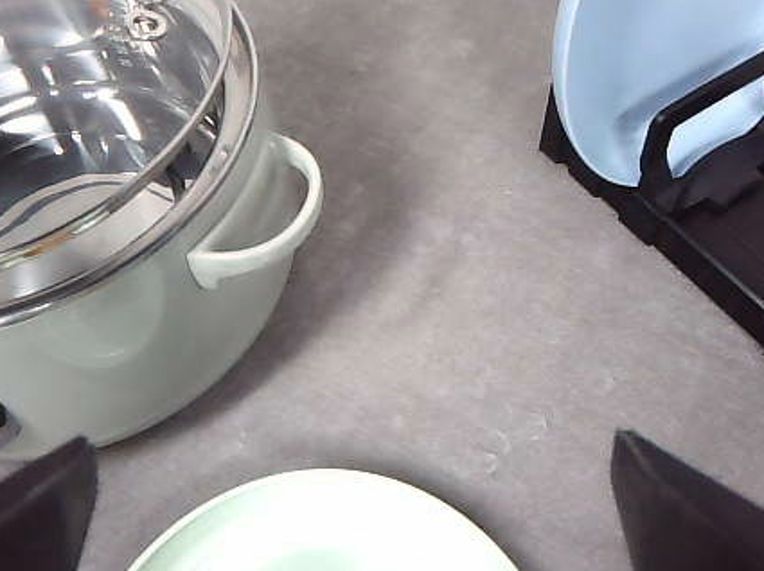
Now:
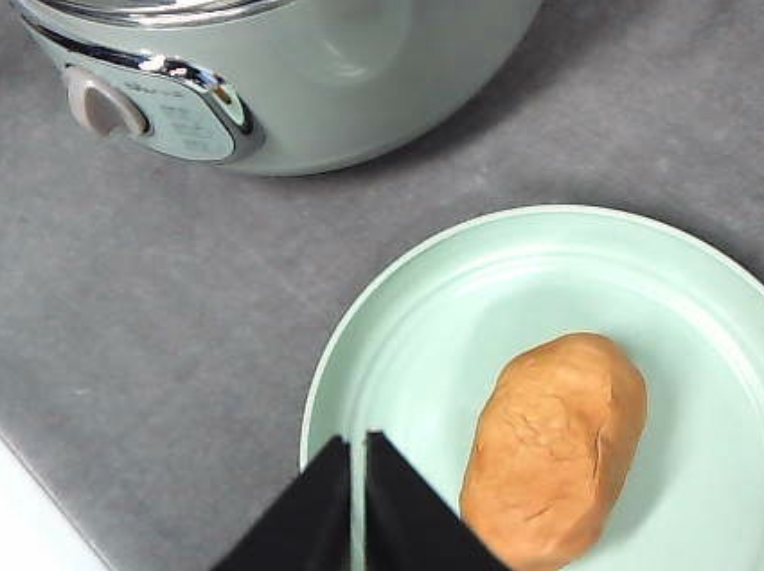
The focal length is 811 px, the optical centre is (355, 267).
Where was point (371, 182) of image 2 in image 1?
[133, 454]
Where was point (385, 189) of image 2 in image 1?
[147, 461]
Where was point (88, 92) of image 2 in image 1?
out of view
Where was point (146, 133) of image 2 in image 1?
out of view
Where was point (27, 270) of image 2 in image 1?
out of view
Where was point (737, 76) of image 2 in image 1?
[451, 341]
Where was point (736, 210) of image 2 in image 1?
[461, 461]
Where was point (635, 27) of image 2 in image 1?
[366, 300]
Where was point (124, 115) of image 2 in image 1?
out of view
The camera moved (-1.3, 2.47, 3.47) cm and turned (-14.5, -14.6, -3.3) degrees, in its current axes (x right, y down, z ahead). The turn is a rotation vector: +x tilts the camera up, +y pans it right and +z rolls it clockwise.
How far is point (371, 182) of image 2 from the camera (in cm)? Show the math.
Same point in image 1: (133, 454)
Lens distortion: small
With the camera's turn undone = (133, 454) rotated by (14.5, 14.6, 3.3) degrees = (345, 235)
Shift in y = 235 - 182 = 53 px
Pixels from centre = 235 - 267 = -32 px
Depth = (focal length * move down - pixels from centre * move ahead) / shift = (811 * 2.47 - (-32) * 3.47) / 53 = (2003.17 - (-111.04)) / 53 = 2114.21 / 53 = 39.9 cm
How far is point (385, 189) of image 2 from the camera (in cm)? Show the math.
Same point in image 1: (147, 461)
Lens distortion: small
With the camera's turn undone = (147, 461) rotated by (14.5, 14.6, 3.3) degrees = (357, 243)
Shift in y = 243 - 189 = 54 px
Pixels from centre = 243 - 267 = -24 px
Depth = (focal length * move down - pixels from centre * move ahead) / shift = (811 * 2.47 - (-24) * 3.47) / 54 = (2003.17 - (-83.28)) / 54 = 2086.45 / 54 = 38.6 cm
